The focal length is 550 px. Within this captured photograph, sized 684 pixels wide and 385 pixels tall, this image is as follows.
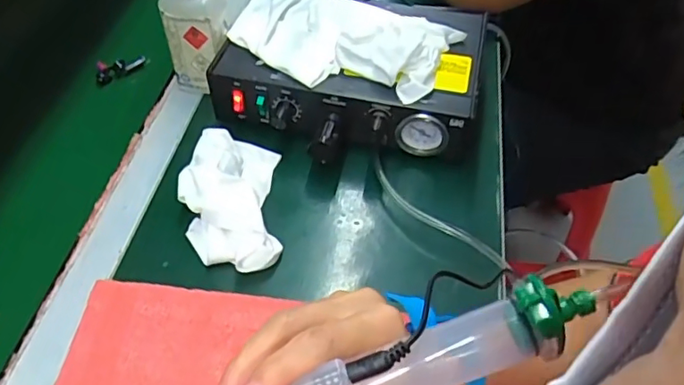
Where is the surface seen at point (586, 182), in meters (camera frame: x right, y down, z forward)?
(0.393, -0.017, 0.912)

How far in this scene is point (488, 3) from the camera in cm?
62.7

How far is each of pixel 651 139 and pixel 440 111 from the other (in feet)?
1.816

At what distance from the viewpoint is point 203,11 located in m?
0.484

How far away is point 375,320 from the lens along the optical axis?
23.9cm

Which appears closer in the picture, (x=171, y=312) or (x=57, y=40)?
(x=171, y=312)

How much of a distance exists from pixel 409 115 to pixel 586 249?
925 mm

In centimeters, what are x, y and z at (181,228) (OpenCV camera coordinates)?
(-13.1, 2.9, 44.3)

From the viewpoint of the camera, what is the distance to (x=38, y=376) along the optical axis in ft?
1.196

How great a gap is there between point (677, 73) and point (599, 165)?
16.9 cm

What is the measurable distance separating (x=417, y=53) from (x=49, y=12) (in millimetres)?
559

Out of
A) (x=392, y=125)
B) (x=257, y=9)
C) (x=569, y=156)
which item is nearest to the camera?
(x=392, y=125)

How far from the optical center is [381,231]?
455 mm

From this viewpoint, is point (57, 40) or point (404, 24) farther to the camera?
point (57, 40)

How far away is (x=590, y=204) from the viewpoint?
118.8 centimetres

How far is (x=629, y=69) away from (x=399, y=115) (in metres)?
0.464

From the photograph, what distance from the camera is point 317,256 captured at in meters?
0.436

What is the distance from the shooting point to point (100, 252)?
430 mm

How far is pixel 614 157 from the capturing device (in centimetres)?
88.0

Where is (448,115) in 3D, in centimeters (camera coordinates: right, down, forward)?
(8.7, -6.4, 46.0)

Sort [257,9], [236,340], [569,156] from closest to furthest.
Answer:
1. [236,340]
2. [257,9]
3. [569,156]

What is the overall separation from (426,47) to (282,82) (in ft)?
0.413

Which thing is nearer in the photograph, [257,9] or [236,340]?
[236,340]
